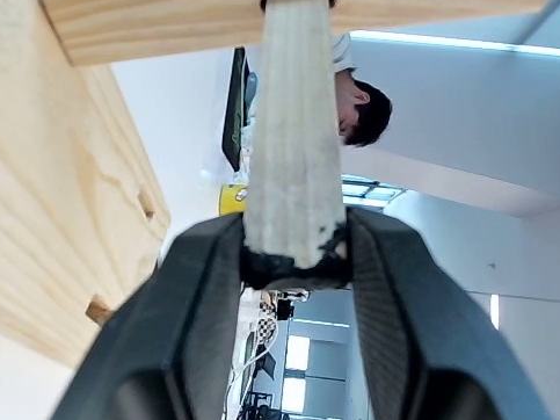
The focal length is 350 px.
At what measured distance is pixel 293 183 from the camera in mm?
96

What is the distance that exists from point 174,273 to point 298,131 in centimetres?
5.7

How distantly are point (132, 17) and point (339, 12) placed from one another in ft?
0.248

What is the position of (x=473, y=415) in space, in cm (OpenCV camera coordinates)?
(2.9, 3.1, 5.3)

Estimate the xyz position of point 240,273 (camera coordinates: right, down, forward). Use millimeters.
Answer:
(-10, 16, 88)

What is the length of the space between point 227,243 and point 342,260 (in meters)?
0.028

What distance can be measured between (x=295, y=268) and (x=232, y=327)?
2.0cm

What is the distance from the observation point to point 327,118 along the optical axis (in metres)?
0.104

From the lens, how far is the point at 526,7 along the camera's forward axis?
12.5cm

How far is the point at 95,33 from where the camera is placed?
135mm

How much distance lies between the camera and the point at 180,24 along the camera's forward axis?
132 mm

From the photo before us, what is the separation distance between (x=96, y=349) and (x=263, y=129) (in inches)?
2.78

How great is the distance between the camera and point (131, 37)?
0.137 meters

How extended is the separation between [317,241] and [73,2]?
120mm

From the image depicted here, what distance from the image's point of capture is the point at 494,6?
0.410 ft

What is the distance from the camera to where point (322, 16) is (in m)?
0.115

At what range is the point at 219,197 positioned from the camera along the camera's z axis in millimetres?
637

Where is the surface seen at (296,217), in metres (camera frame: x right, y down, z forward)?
(0.004, 0.002, 0.091)
